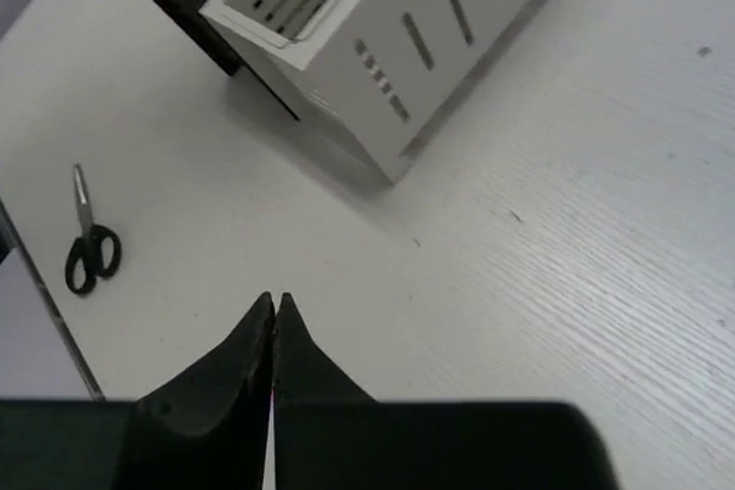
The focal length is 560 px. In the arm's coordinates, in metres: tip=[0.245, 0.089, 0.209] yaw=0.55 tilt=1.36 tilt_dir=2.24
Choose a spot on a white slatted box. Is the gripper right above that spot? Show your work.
White slatted box: at (363, 4)
Going straight down, the gripper lands at: (464, 409)
Error right in the image: about 0.003 m
Error up in the image: about 0.180 m
Image right, in the arm's axes = (cos(yaw), sin(yaw)) = (cos(0.55), sin(0.55)) = (0.853, 0.523)
Image up, in the arm's axes = (-sin(yaw), cos(yaw)) = (-0.523, 0.853)
Move = error right * image right + error up * image up = 0.003 * (0.853, 0.523) + 0.180 * (-0.523, 0.853) = (-0.092, 0.155) m
New position = tip + move = (0.245, 0.089) + (-0.092, 0.155) = (0.153, 0.244) m
Length of the move = sqrt((-0.092)^2 + 0.155^2) = 0.180 m
Lined up (within 0.02 m)? 0.180 >= 0.02, so no
